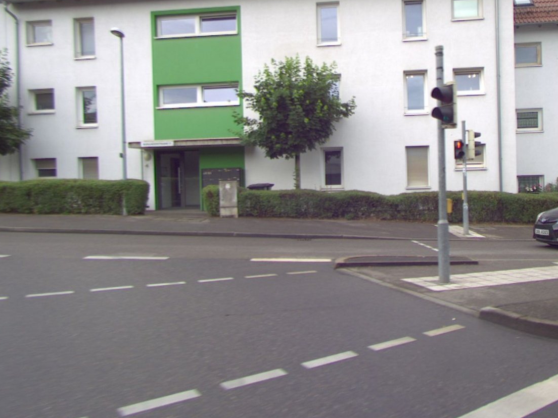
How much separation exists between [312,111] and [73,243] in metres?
8.58

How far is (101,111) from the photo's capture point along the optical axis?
21.1m

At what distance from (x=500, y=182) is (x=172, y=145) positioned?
12.3 meters

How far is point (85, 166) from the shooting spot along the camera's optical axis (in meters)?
21.7

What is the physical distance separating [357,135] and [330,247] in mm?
8592

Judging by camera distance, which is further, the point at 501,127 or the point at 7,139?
the point at 7,139

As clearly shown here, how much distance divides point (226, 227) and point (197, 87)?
7.83 meters

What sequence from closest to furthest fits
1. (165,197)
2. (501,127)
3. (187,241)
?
(187,241) → (501,127) → (165,197)

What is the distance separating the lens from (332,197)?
16.9m

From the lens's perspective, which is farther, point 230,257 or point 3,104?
point 3,104

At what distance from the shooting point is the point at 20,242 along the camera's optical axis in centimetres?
1200

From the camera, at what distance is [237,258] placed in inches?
367

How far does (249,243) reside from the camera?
11.9 metres

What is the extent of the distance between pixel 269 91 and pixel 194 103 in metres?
4.58

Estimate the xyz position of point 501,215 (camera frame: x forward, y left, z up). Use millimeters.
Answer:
(17054, -7884, -252)

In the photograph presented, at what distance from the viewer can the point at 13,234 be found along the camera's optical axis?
13.7m

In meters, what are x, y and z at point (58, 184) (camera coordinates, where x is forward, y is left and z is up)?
(17.81, 7.27, 0.83)

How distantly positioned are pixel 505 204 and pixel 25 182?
1634cm

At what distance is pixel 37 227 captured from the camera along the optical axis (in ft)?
48.3

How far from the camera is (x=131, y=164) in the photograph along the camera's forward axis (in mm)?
20995

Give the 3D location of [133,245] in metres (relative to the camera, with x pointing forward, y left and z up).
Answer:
(11.27, 3.07, -0.74)

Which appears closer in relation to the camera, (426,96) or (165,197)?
(426,96)

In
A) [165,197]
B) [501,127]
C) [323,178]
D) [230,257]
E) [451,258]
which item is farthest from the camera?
[165,197]
